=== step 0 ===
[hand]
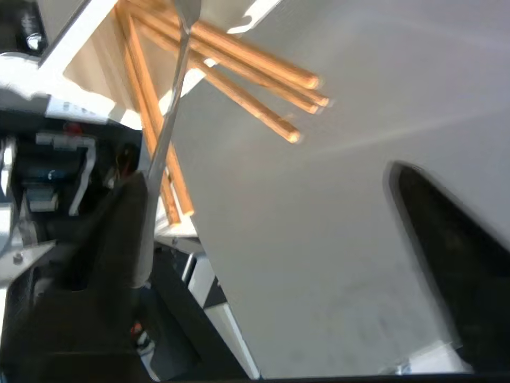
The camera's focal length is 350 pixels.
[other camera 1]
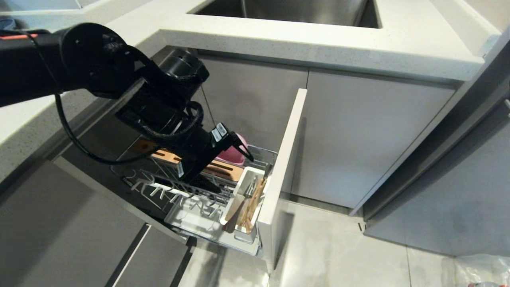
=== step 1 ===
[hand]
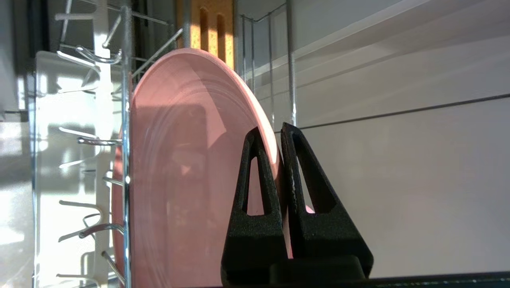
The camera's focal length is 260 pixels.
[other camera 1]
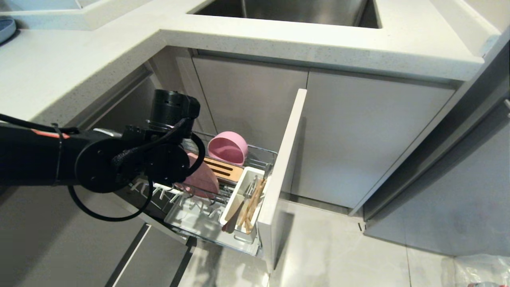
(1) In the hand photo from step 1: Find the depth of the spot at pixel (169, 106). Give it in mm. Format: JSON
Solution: {"result_mm": 193}
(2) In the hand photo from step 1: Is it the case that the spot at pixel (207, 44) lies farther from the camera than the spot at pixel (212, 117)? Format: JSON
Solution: {"result": true}
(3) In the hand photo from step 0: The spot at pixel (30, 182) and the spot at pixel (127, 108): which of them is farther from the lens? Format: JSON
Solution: {"result": "spot at pixel (30, 182)"}
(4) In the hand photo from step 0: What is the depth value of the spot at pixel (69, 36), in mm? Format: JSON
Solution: {"result_mm": 158}
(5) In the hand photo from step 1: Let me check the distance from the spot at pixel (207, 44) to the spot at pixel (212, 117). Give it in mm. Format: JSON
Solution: {"result_mm": 104}
